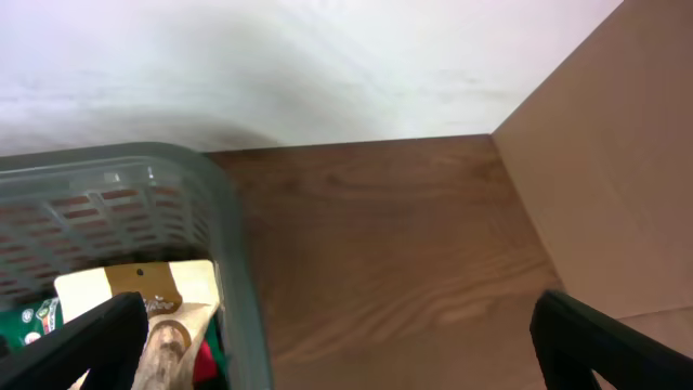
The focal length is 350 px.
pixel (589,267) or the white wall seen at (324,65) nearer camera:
the white wall seen at (324,65)
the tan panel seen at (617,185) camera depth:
52.5 cm
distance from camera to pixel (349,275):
56.2 cm
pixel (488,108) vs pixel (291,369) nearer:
pixel (291,369)
